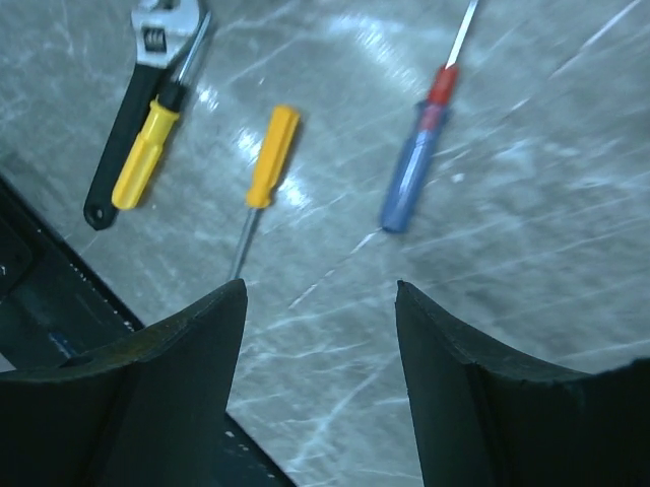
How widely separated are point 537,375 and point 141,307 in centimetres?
31.9

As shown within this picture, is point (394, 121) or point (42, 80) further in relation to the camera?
point (42, 80)

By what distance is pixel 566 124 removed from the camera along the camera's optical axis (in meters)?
0.235

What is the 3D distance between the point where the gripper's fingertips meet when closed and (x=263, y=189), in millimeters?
133

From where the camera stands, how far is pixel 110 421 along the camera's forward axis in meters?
0.061

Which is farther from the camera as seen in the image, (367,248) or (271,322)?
(271,322)

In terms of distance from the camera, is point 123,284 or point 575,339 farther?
point 123,284

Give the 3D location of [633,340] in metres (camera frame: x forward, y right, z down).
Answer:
(0.254, 0.193, 0.064)

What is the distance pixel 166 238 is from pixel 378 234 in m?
0.161

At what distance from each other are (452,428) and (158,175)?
277 millimetres

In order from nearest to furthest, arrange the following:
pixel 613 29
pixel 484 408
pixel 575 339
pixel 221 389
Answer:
1. pixel 484 408
2. pixel 221 389
3. pixel 613 29
4. pixel 575 339

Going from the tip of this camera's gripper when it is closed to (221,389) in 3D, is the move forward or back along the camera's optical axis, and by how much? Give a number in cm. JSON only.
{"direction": "back", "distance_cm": 3.1}

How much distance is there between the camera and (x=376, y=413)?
0.984ft

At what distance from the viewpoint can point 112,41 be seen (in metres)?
0.278

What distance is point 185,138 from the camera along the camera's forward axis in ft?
0.928

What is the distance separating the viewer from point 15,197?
32.2 cm

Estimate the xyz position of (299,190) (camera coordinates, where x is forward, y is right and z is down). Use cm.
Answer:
(27.5, -2.3, -3.5)

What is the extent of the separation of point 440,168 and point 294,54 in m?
0.120

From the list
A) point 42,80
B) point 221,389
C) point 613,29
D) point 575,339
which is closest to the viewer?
point 221,389

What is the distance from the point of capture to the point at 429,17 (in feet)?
0.778

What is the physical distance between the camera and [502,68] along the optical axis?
236 millimetres

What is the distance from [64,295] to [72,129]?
0.136 m

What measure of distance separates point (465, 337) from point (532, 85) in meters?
0.203

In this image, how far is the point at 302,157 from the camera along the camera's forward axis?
0.270 meters

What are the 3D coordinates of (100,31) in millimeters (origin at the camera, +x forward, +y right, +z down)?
(278, -164, -147)

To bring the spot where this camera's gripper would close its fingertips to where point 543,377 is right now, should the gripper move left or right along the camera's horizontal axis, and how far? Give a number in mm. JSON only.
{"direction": "right", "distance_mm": 39}

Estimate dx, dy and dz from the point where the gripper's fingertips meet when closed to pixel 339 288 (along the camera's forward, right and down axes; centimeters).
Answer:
(13.5, 1.0, 1.5)
